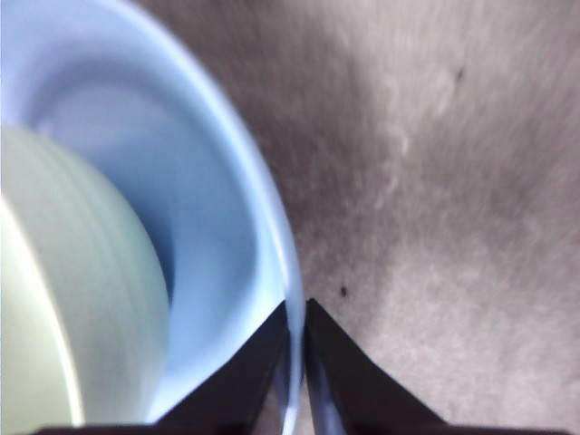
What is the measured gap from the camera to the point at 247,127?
0.163 metres

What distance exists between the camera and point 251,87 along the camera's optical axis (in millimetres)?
161

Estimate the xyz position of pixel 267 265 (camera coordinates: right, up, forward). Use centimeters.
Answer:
(-1.0, -1.7, 14.0)

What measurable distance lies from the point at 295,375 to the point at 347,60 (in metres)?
0.107

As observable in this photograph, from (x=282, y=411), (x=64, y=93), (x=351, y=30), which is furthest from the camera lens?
(x=64, y=93)

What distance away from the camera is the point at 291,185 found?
16.0cm

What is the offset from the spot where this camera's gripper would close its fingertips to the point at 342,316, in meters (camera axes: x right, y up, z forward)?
(0.016, -0.010, 0.036)

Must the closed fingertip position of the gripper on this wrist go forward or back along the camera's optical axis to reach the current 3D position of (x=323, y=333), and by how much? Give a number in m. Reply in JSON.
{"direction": "back", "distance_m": 0.025}

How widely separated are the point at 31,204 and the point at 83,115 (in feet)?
0.221

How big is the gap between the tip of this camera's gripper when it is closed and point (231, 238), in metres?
0.041

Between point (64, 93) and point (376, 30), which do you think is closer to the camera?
point (376, 30)

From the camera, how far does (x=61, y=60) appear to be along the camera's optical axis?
159 mm

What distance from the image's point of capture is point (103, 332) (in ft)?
0.374

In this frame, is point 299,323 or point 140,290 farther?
point 140,290

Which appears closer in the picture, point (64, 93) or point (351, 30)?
point (351, 30)

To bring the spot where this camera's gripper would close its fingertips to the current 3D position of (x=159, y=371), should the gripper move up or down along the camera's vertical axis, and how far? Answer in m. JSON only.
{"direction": "down", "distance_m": 0.025}

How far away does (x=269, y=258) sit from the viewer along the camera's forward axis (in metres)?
0.140

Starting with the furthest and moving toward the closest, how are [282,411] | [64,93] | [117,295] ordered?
1. [64,93]
2. [117,295]
3. [282,411]

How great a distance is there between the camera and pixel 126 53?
0.147 m

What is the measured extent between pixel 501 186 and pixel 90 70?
155 mm

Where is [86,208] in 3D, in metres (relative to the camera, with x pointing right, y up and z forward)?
(-0.066, 0.002, 0.128)

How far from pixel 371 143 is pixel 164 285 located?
0.094m

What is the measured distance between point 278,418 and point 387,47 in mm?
121

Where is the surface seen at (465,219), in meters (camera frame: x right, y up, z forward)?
(0.057, -0.001, 0.139)

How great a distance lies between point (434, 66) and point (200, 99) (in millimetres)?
80

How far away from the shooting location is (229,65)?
6.42 inches

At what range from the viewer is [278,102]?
0.517 feet
